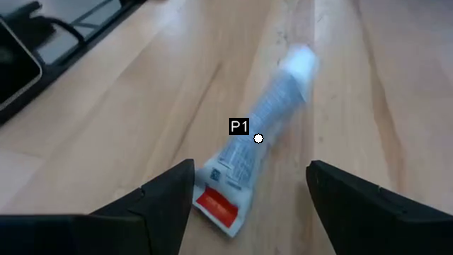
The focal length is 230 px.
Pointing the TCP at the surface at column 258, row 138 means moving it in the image up.
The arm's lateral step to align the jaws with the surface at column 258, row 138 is 0.4 cm right.
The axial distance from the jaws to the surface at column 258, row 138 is 1.3 cm.
